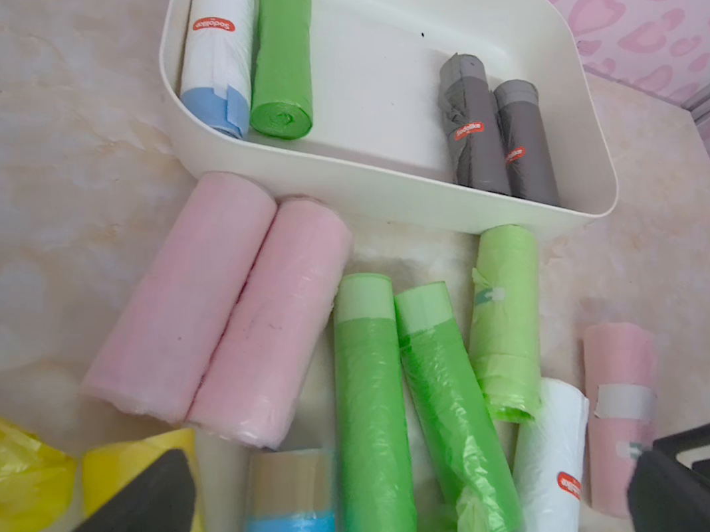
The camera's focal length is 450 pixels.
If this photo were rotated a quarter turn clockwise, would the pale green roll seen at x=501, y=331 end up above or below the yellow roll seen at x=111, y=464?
below

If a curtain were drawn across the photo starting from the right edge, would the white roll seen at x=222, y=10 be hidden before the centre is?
no

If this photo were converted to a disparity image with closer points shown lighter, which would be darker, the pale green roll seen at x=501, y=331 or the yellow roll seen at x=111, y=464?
the pale green roll

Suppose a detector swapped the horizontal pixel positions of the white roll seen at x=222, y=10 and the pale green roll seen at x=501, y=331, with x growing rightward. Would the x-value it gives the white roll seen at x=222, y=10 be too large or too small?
too large

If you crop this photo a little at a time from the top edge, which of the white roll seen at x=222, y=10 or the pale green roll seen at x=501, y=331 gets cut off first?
the white roll

